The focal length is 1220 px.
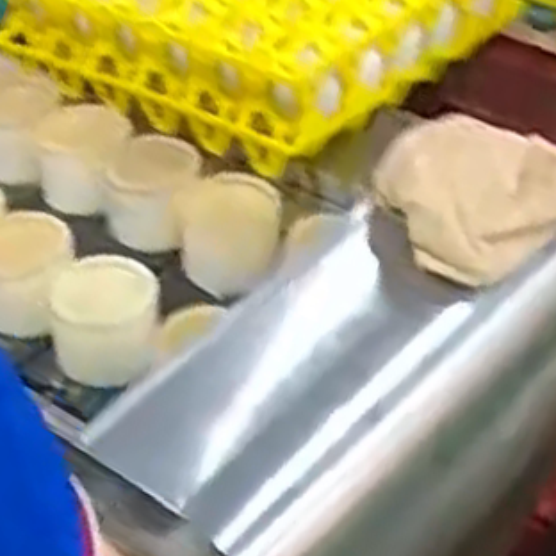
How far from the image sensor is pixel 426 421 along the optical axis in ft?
2.111

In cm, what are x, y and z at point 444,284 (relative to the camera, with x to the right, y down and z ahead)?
(8.7, 0.3, 64.1)

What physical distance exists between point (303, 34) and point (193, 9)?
0.092 metres

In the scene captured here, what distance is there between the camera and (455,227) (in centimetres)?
65.1

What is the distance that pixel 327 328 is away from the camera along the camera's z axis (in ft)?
2.035

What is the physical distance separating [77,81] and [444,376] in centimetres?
40.7

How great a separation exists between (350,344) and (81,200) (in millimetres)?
293

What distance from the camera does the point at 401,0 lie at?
861mm

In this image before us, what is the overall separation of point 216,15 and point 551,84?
278 mm

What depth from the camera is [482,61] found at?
978 mm

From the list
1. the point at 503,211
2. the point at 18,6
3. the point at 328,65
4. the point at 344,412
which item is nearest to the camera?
the point at 344,412

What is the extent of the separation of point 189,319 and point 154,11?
27.0 cm

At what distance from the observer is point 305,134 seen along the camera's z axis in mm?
811

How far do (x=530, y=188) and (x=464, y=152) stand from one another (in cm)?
4.3

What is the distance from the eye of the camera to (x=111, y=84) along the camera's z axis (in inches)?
34.84

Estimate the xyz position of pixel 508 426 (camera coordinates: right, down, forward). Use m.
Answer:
(0.136, 0.087, 0.713)

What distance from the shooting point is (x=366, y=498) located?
25.11 inches

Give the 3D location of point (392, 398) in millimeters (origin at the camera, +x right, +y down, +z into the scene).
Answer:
(59, 61, 619)

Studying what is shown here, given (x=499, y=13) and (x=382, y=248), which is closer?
(x=382, y=248)

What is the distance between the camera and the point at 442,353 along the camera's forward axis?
629mm

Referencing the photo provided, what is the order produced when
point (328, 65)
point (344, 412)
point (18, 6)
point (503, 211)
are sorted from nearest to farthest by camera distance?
point (344, 412), point (503, 211), point (328, 65), point (18, 6)

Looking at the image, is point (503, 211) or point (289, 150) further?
point (289, 150)

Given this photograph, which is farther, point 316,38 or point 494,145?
point 316,38
